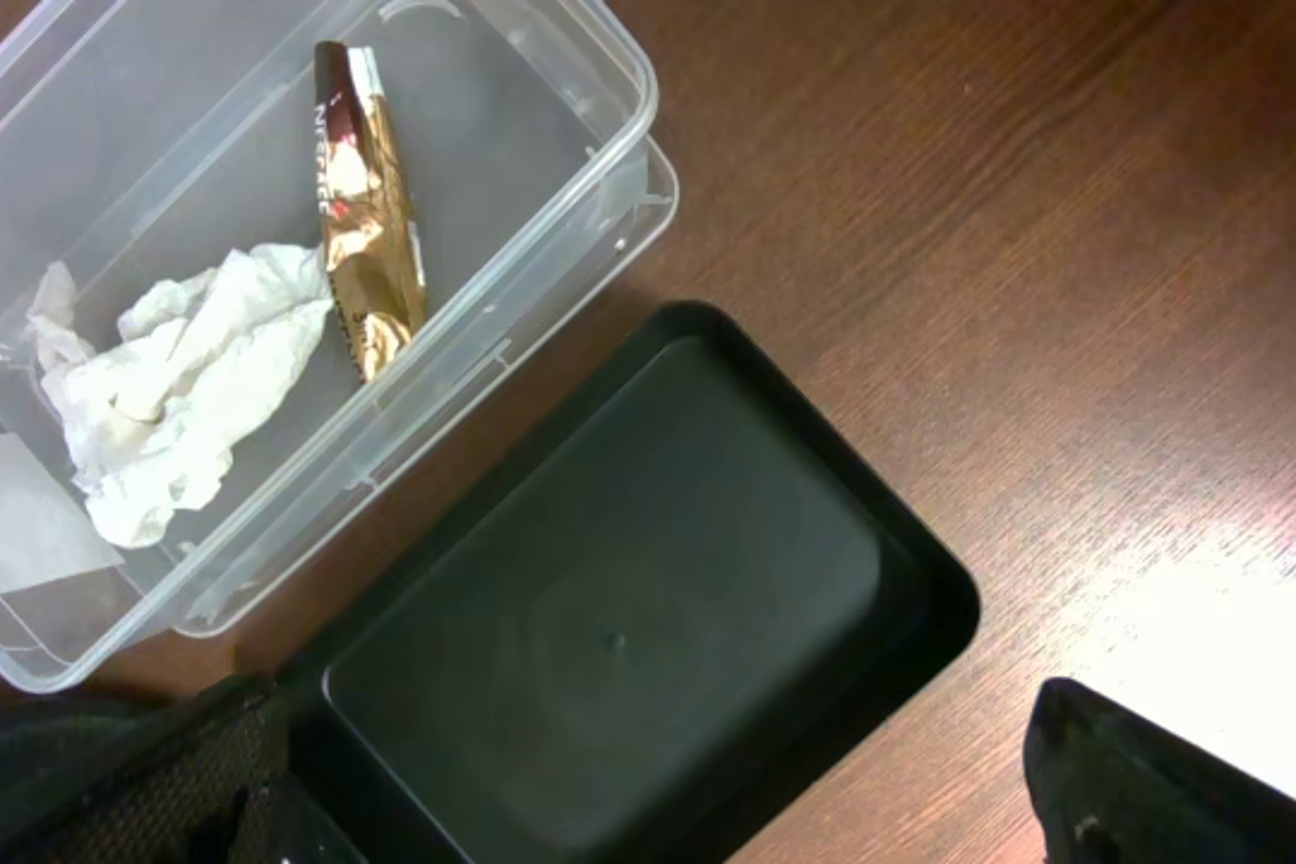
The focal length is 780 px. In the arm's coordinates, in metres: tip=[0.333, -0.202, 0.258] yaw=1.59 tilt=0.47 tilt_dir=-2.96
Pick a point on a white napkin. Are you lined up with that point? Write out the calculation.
White napkin: at (159, 399)
Going straight down, the gripper lands at: (699, 527)
Error right in the image ~ -0.234 m
Error up in the image ~ 0.056 m
Image right, in the arm's axes = (cos(yaw), sin(yaw)) = (cos(1.59), sin(1.59)) = (-0.019, 1.000)
Image up, in the arm's axes = (-sin(yaw), cos(yaw)) = (-1.000, -0.019)
Move = error right * image right + error up * image up = -0.234 * (-0.019, 1.000) + 0.056 * (-1.000, -0.019) = (-0.052, -0.235) m
Goal = tip + move = (0.333, -0.202) + (-0.052, -0.235) = (0.281, -0.437) m
Distance to move = sqrt((-0.052)**2 + (-0.235)**2) = 0.241 m
Lined up (within 0.02 m)? 0.241 >= 0.02, so no
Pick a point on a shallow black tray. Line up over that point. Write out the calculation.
Shallow black tray: at (682, 601)
Going straight down, the gripper lands at: (699, 527)
Error right in the image ~ -0.008 m
Error up in the image ~ -0.034 m
Image right, in the arm's axes = (cos(yaw), sin(yaw)) = (cos(1.59), sin(1.59)) = (-0.019, 1.000)
Image up, in the arm's axes = (-sin(yaw), cos(yaw)) = (-1.000, -0.019)
Move = error right * image right + error up * image up = -0.008 * (-0.019, 1.000) + (-0.034) * (-1.000, -0.019) = (0.034, -0.007) m
Goal = tip + move = (0.333, -0.202) + (0.034, -0.007) = (0.367, -0.209) m
Distance to move = sqrt(0.034**2 + (-0.007)**2) = 0.035 m
Lined up to begin with (within 0.02 m)? 0.035 >= 0.02, so no
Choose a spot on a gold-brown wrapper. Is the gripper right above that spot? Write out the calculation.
Gold-brown wrapper: at (361, 178)
Going straight down, the gripper lands at: (699, 527)
Error right in the image ~ -0.143 m
Error up in the image ~ 0.149 m
Image right, in the arm's axes = (cos(yaw), sin(yaw)) = (cos(1.59), sin(1.59)) = (-0.019, 1.000)
Image up, in the arm's axes = (-sin(yaw), cos(yaw)) = (-1.000, -0.019)
Move = error right * image right + error up * image up = -0.143 * (-0.019, 1.000) + 0.149 * (-1.000, -0.019) = (-0.146, -0.146) m
Goal = tip + move = (0.333, -0.202) + (-0.146, -0.146) = (0.187, -0.348) m
Distance to move = sqrt((-0.146)**2 + (-0.146)**2) = 0.206 m
Lined up (within 0.02 m)? 0.206 >= 0.02, so no
